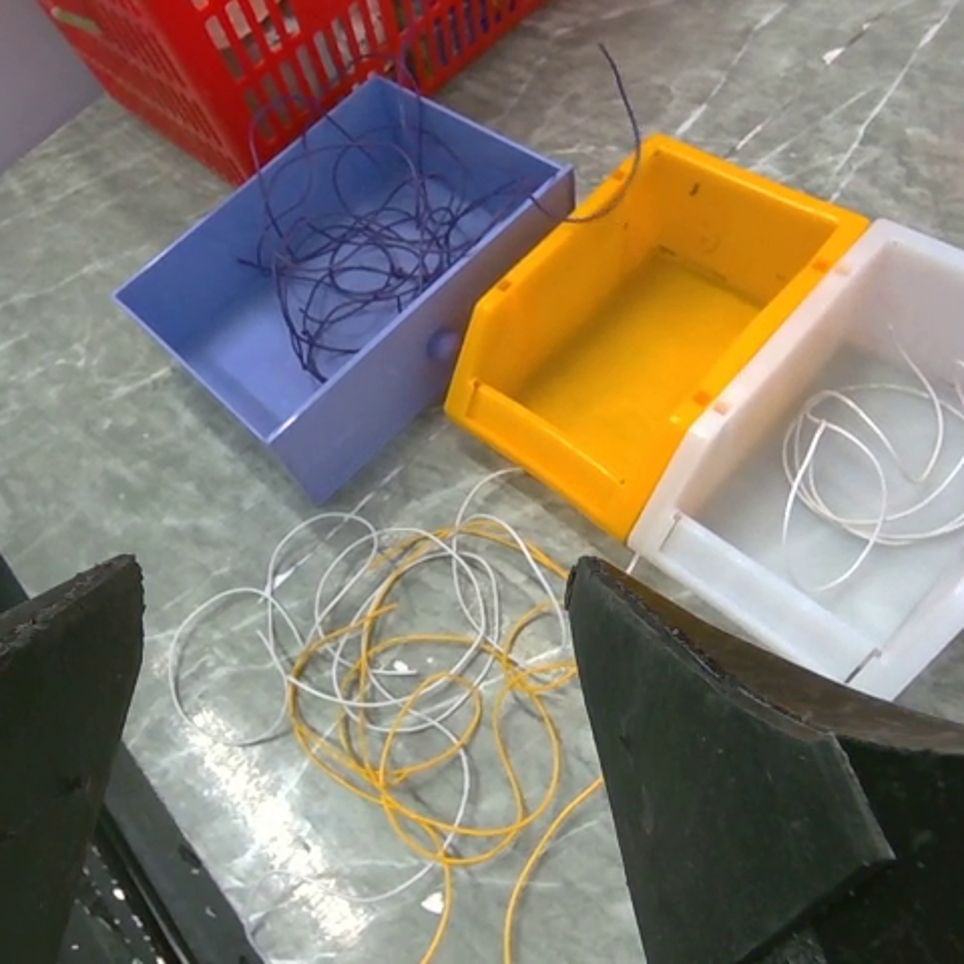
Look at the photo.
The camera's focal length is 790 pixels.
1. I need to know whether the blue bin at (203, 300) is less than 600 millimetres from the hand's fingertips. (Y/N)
Y
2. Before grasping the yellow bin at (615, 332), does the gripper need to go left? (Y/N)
N
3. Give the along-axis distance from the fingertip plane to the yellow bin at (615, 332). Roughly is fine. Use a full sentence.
The forward distance from the fingertips along the gripper's pointing direction to the yellow bin at (615, 332) is 11 inches.
